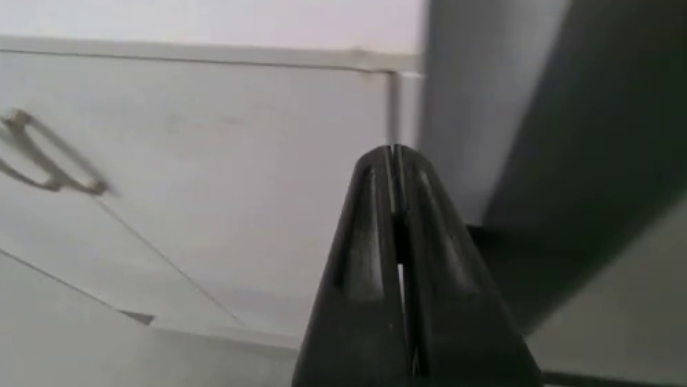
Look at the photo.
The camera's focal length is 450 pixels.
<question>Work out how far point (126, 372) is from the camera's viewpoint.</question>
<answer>100.5 centimetres.</answer>
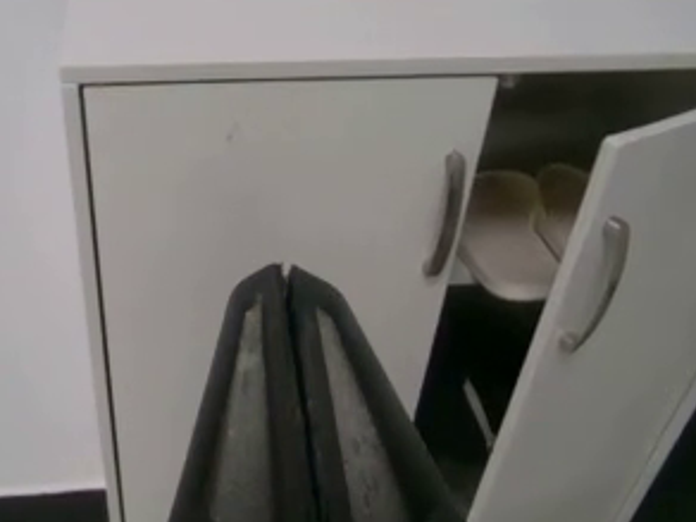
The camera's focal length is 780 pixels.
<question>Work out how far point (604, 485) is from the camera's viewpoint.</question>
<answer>77.2 centimetres.</answer>
